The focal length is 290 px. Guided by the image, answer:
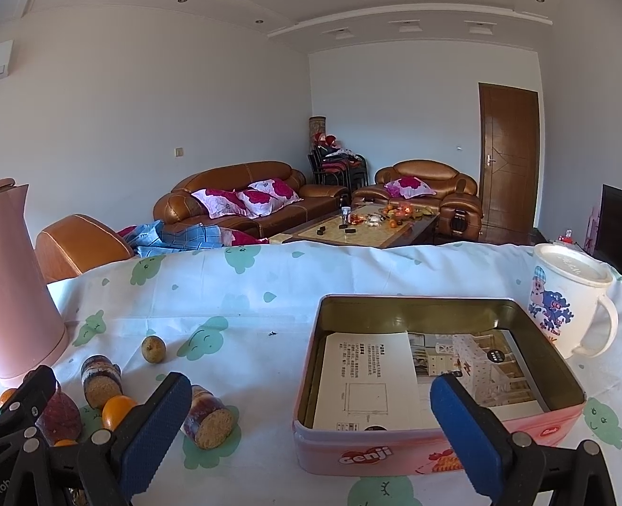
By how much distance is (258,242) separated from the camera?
5.456ft

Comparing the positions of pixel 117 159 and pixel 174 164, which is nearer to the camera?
pixel 117 159

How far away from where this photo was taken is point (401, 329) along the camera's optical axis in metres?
0.272

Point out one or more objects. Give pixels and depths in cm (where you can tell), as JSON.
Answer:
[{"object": "paper sheet", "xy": [368, 378], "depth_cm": 22.3}, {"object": "tin", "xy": [401, 458], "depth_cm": 12.7}, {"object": "white mug", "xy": [566, 302]}]

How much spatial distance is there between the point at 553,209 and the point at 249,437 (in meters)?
4.074

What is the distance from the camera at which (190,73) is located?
2.515 meters

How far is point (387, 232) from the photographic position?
1.746 metres

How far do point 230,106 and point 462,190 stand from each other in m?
2.988

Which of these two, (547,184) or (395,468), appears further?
(547,184)

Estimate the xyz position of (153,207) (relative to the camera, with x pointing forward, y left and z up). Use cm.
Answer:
(245.2, 148.7, 47.4)

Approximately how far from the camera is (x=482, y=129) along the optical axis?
3347mm

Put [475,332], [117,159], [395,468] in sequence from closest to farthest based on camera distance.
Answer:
[395,468] → [475,332] → [117,159]

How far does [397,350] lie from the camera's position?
0.825 feet

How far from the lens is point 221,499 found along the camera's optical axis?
0.121 m

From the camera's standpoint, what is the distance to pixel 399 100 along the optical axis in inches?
147.99

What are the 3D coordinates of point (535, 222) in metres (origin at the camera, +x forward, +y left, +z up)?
(3.307, -3.271, 0.573)

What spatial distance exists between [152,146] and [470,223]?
3340 millimetres

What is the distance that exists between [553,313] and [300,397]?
24.9cm
